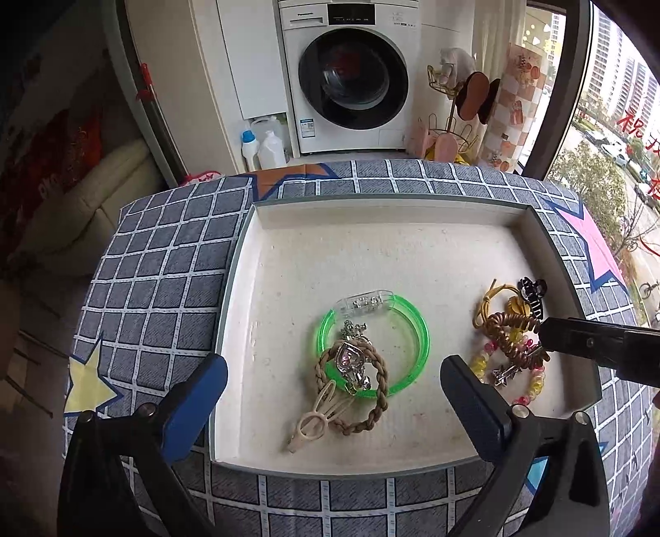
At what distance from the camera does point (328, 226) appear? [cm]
24.0 cm.

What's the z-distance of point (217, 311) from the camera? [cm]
20.4 cm.

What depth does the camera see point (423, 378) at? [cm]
16.2 cm.

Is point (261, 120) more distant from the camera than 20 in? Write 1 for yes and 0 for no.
1

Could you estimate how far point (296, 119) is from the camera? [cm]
108.4 cm.

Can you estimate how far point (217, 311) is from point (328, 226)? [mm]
129 mm.

